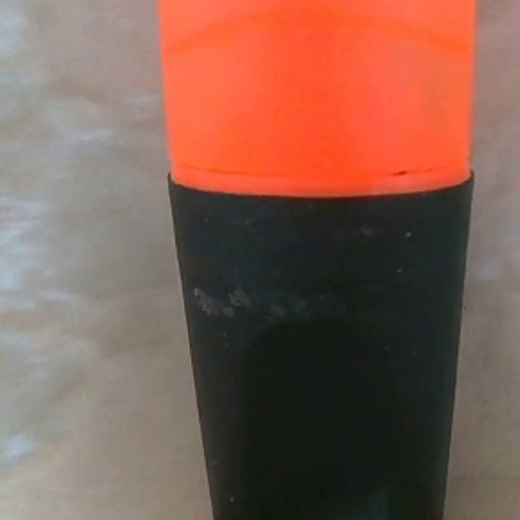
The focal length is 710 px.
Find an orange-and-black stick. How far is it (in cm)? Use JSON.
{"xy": [316, 2], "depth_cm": 5.2}
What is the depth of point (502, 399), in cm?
8.7
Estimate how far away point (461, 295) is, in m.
0.067
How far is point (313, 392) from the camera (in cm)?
6.5
